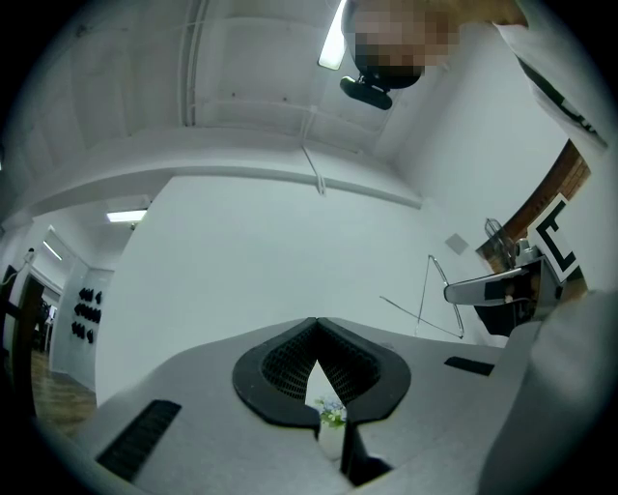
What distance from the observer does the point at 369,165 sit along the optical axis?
5.111ft

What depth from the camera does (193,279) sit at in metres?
0.423

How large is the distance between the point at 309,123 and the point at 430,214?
1.667 meters

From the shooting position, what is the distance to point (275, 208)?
2.457 ft

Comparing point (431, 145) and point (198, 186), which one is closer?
point (198, 186)

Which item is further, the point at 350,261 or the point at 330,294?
the point at 350,261

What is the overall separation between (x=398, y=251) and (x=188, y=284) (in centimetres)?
104.2

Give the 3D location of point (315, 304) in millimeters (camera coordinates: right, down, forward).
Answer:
(16, 205, 500)

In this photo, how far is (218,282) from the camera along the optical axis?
0.448m

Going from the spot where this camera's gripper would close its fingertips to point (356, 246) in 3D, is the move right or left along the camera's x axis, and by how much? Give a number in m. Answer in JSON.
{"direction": "right", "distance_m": 0.231}

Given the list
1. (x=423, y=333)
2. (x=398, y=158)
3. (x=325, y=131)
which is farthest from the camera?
(x=398, y=158)

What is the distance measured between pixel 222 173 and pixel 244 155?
10.90 inches

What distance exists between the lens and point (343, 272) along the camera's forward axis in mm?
617

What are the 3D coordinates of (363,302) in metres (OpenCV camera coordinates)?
(0.214, 0.225, 0.552)

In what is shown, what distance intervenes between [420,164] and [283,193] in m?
1.845

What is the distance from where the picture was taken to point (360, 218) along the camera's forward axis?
2.956 ft

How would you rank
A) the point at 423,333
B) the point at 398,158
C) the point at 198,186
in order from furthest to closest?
the point at 398,158 → the point at 198,186 → the point at 423,333

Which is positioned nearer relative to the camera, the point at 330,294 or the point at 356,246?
the point at 330,294

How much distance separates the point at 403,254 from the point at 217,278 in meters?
0.962

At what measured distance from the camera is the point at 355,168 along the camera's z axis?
4.360 feet

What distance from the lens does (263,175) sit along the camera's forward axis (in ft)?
2.932

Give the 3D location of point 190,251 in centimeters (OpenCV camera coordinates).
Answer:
(-47.1, 2.0, 47.8)

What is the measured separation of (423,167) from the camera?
1439 mm

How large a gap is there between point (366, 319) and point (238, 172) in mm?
1084

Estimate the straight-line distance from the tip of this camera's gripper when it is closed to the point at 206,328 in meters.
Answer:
0.450

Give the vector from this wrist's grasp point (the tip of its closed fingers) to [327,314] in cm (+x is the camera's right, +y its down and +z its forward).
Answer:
(5.2, 18.6, 37.4)

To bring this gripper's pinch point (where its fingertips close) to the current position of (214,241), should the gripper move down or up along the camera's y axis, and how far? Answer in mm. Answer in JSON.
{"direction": "up", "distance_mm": 76}
